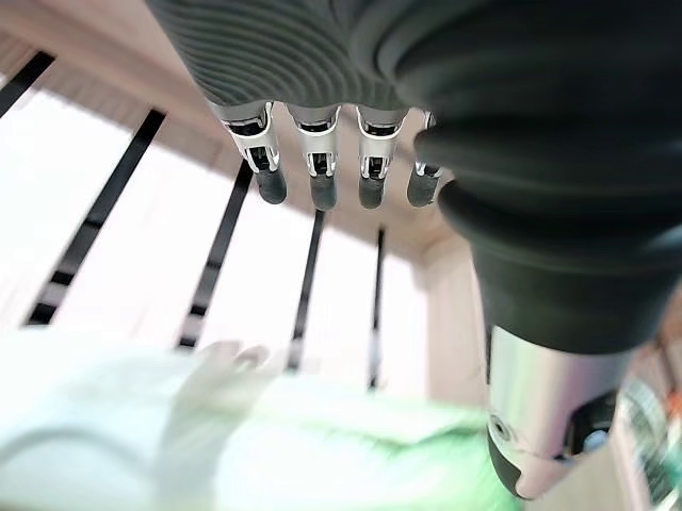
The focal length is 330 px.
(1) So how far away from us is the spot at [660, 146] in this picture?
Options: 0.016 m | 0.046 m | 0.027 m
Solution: 0.046 m
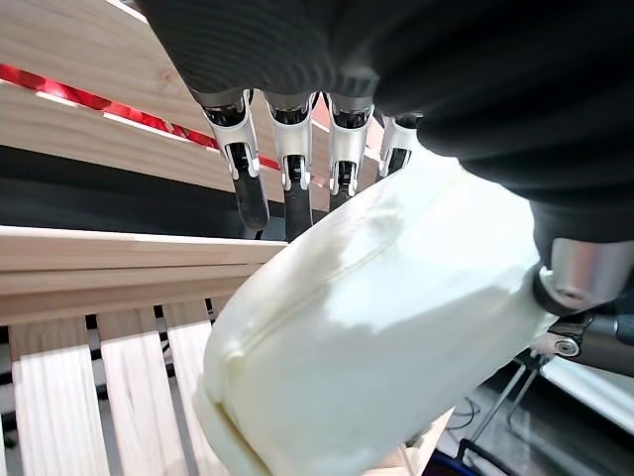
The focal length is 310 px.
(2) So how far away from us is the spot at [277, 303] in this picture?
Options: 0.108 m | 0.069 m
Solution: 0.108 m
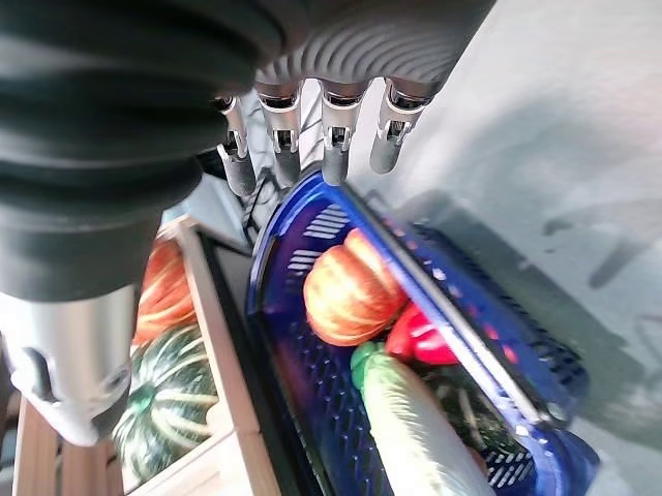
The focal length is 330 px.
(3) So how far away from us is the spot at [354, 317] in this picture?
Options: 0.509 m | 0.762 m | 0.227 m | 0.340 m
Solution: 0.509 m
